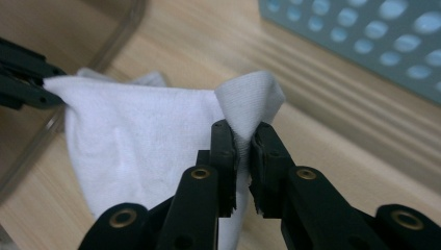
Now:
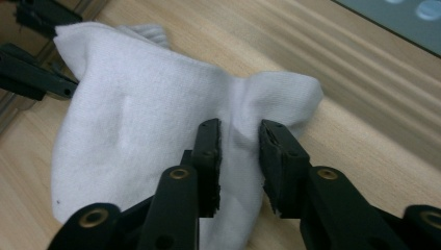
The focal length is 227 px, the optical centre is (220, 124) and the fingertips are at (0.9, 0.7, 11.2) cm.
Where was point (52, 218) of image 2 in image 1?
[86, 218]
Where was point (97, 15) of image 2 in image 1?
[108, 64]
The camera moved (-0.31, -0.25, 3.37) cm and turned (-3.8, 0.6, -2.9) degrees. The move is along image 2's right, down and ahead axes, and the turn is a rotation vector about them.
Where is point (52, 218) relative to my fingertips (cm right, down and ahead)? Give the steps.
Same point in image 1: (86, 218)
Lens distortion: small
Without the rotation = (86, 218) rotated by (3.8, -0.6, 2.9) degrees = (82, 195)
Disparity in x = 82 − 52 = 30 px
Pixels from centre = 82 − 220 = -138 px
Depth = (focal length × move right − pixels from centre × move ahead) ÷ disparity = (227 × (-0.31) − (-138) × 3.37) ÷ 30 = (-70.37 − (-465.06)) ÷ 30 = 394.69 ÷ 30 = 13.2 cm
Right of the camera = (x − centre x) × depth ÷ focal length = (52 − 220) × 13.2 ÷ 227 = -9.8 cm
Down from the camera = (y − centre y) × depth ÷ focal length = (218 − 124) × 13.2 ÷ 227 = 5.5 cm
Offset = (right, down, depth) − fingertips = (-9.8, 5.5, 13.2) − (0.9, 0.7, 11.2) = (-10.7, 4.8, 2.0) cm
If I closed now, would that point be between the fingertips? no
